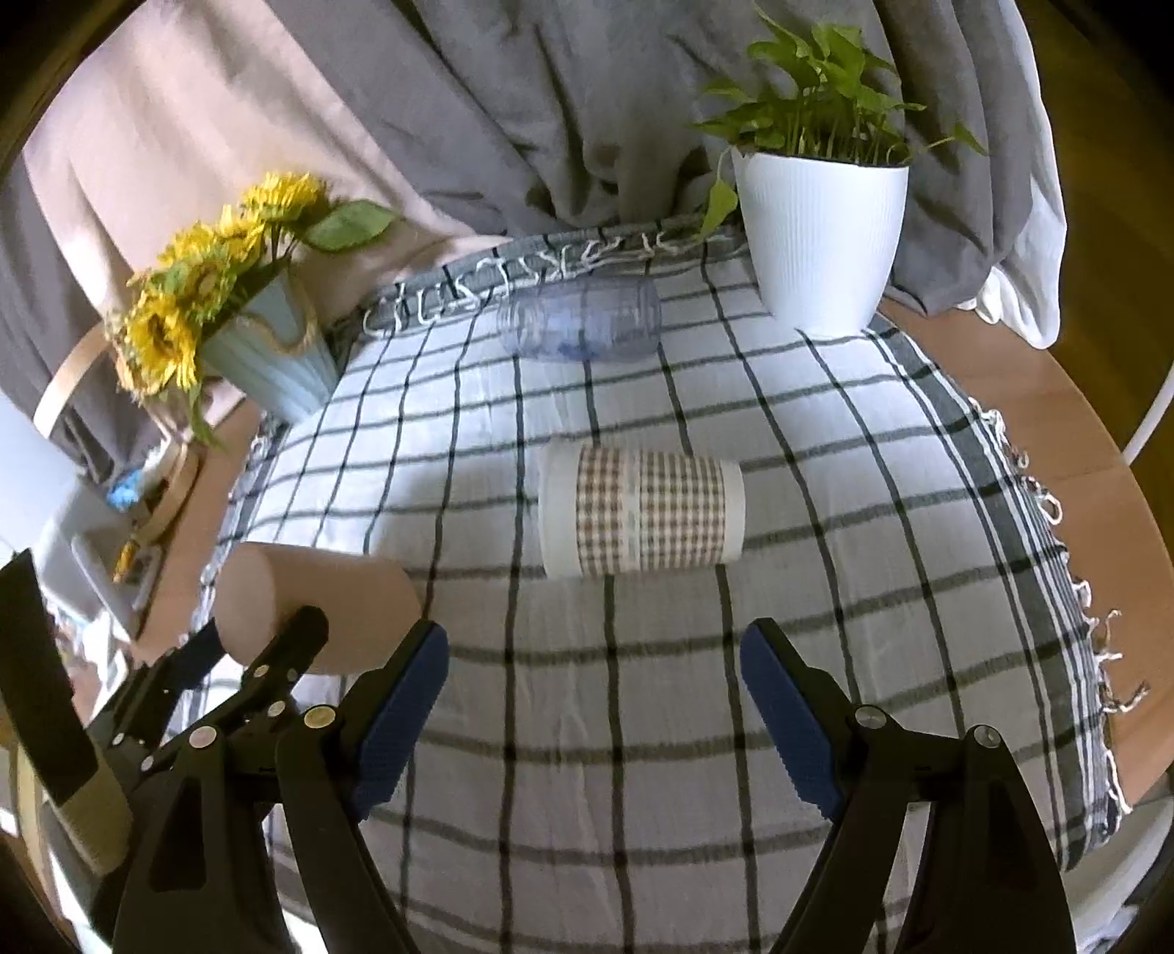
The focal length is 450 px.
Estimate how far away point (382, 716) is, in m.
0.072
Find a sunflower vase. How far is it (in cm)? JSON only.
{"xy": [265, 360], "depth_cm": 35.6}
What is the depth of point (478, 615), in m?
0.247
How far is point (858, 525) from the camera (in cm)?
22.3
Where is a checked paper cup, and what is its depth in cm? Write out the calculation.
Location: (643, 522)
Edges: (536, 509), (745, 509)
Span in pixels = 745 - 536 = 209 px
Actual span ≈ 9.5 cm
Distance from the camera = focal length × actual span / span in pixels = 450 × 9.5 / 209 = 20.5 cm
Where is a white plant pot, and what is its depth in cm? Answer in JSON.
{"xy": [822, 243], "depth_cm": 24.7}
